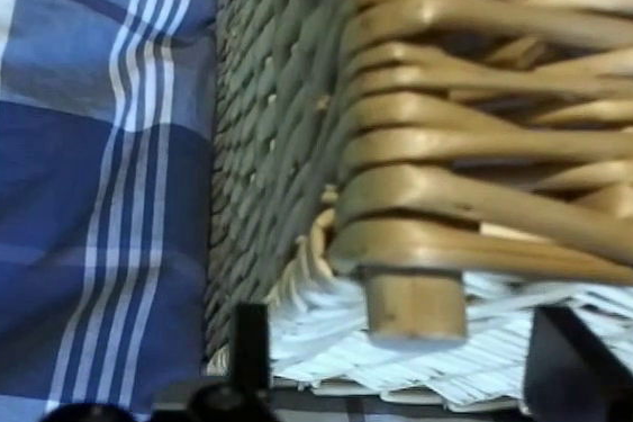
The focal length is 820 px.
Which side edge, left or right, would the short wooden stub leave the frame through if it took the shortest horizontal path out?
=> Right
If I flick the short wooden stub sideways toward whichever left-or-right border of the image is closest, does it go right or left?
=> Right
